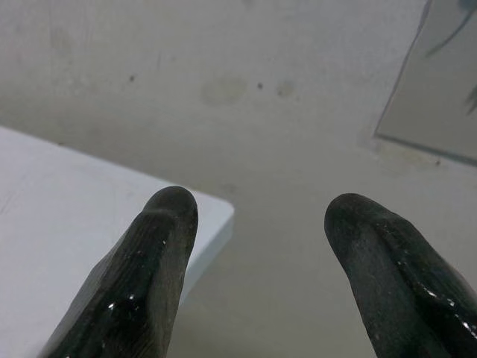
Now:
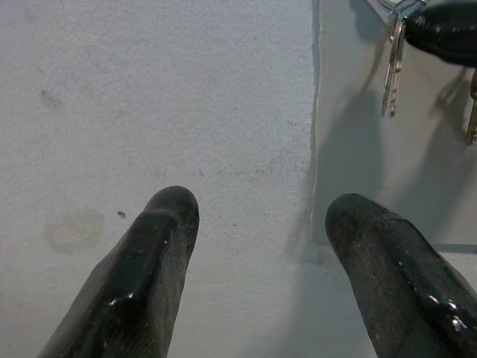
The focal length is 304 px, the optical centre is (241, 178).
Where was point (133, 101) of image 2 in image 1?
[302, 13]
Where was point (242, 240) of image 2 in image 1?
[332, 123]
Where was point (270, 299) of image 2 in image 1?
[333, 170]
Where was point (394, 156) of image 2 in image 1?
[450, 88]
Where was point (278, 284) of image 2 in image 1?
[342, 160]
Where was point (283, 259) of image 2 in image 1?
[353, 143]
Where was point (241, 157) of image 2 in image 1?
[354, 66]
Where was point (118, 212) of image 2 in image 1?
[257, 84]
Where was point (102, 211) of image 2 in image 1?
[248, 81]
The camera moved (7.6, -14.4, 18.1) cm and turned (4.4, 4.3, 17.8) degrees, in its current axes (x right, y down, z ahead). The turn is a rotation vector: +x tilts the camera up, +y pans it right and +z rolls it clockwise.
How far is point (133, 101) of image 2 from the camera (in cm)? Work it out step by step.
In image 1: (302, 13)
Lens distortion: small
With the camera's turn undone = (302, 13) rotated by (-4.4, -4.3, -17.8) degrees = (230, 36)
Disparity in x = 230 - 133 = 97 px
Pixels from centre = 230 - 241 = -11 px
Depth = (focal length * move right - pixels from centre * move ahead) / disparity = (304 * 7.6 - (-11) * 18.1) / 97 = (2310.4 - (-199.1)) / 97 = 2509.5 / 97 = 25.9 cm
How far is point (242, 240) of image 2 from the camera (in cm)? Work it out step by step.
In image 1: (332, 123)
Lens distortion: small
With the camera's turn undone = (332, 123) rotated by (-4.4, -4.3, -17.8) degrees = (290, 126)
Disparity in y = 126 - 240 = -114 px
Pixels from centre = 126 - 178 = -52 px
Depth = (focal length * move down - pixels from centre * move ahead) / disparity = (304 * (-14.4) - (-52) * 18.1) / (-114) = (-4377.6 - (-941.2)) / (-114) = -3436.4 / (-114) = 30.1 cm
